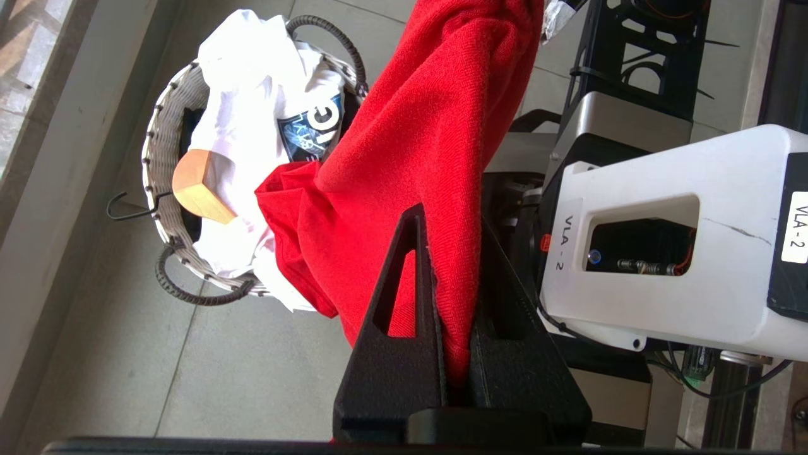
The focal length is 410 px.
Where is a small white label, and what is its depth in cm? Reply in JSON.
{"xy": [795, 244], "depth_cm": 22.6}
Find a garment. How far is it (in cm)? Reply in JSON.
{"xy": [273, 111], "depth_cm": 59.8}
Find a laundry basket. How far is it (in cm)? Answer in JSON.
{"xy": [184, 95], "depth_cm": 62.5}
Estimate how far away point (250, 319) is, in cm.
92.7
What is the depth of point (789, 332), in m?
0.230
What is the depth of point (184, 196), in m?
0.593
